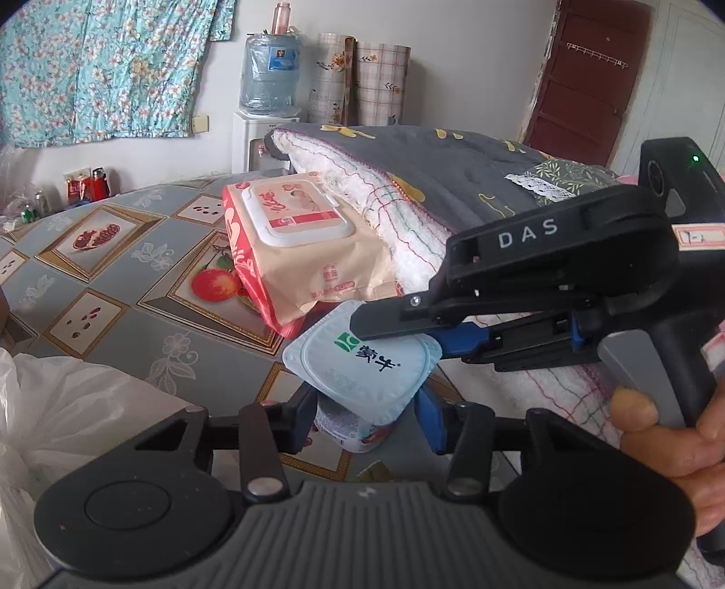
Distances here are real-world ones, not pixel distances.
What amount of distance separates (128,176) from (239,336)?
162.2 centimetres

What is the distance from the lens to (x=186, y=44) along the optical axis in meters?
0.977

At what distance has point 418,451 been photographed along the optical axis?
0.182m

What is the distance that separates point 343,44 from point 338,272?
60.17 inches

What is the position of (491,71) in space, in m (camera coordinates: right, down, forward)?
(0.826, -1.563, 1.713)

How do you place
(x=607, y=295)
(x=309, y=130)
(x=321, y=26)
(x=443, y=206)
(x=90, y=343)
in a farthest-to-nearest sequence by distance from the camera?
(x=321, y=26) → (x=309, y=130) → (x=443, y=206) → (x=90, y=343) → (x=607, y=295)

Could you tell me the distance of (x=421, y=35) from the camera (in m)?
1.388

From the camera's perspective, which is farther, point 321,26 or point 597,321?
point 321,26

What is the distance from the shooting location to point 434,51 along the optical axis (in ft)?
4.881

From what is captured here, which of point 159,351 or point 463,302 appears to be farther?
point 159,351

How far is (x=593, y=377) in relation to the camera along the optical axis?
7.00 inches

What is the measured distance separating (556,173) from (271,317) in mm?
489

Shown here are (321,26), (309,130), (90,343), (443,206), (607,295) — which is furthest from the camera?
(321,26)

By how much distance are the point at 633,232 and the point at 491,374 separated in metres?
0.149

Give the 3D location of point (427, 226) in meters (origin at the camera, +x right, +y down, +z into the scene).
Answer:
(0.049, -0.066, 0.263)

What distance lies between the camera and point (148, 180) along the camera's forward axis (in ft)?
4.368

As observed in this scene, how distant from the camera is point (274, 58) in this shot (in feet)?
3.496

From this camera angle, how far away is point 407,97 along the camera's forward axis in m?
1.639

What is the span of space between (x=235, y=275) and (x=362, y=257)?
111 mm

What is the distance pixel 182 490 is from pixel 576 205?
132mm

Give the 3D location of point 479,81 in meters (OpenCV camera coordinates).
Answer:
(0.734, -1.465, 1.738)

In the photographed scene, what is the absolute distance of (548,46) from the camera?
1703 mm

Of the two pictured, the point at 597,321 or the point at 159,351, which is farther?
the point at 159,351
